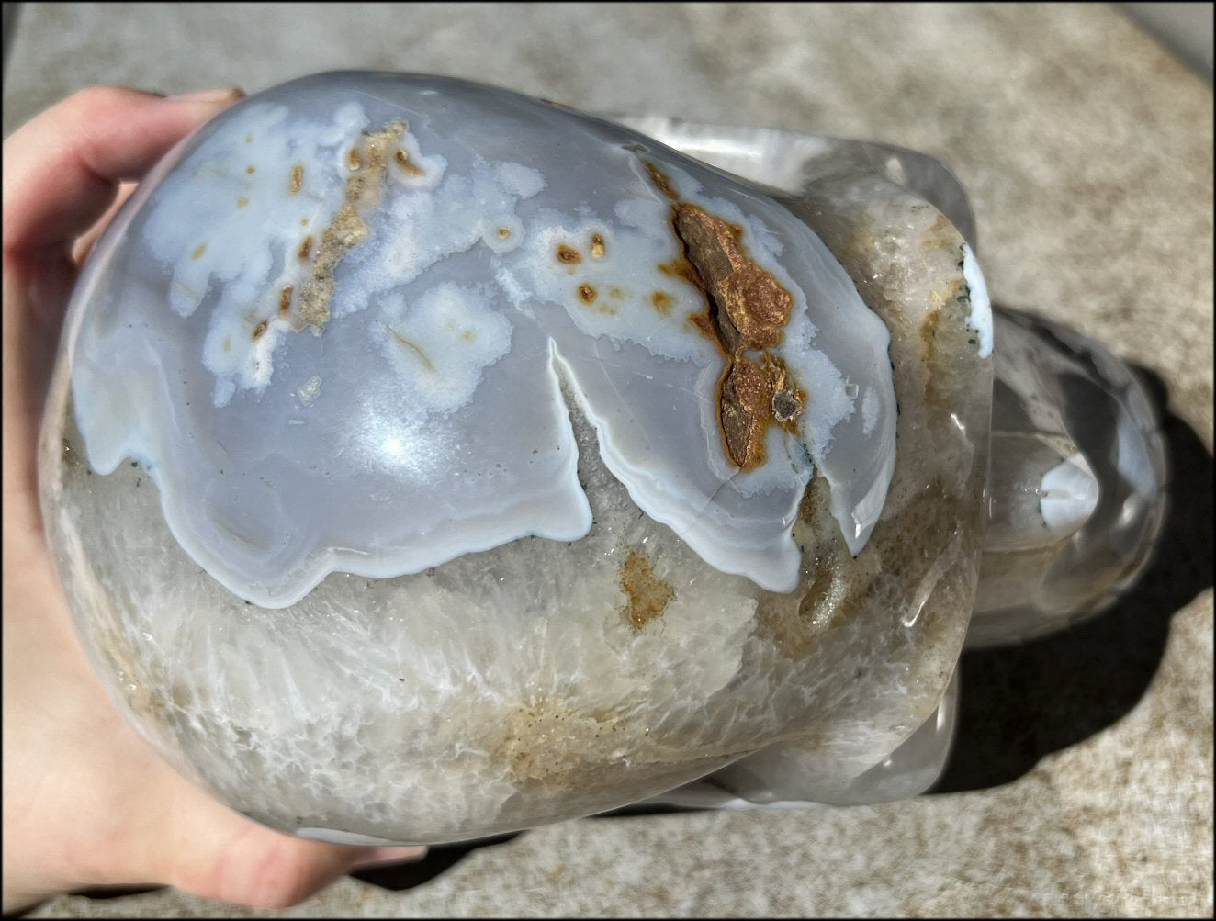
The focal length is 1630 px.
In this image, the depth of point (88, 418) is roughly 23.7 cm.
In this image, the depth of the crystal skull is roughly 22.0 cm.
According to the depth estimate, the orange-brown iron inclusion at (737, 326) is 23.1 cm from the camera.
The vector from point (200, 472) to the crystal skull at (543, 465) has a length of 4.8 cm.
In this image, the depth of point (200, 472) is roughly 22.5 cm.
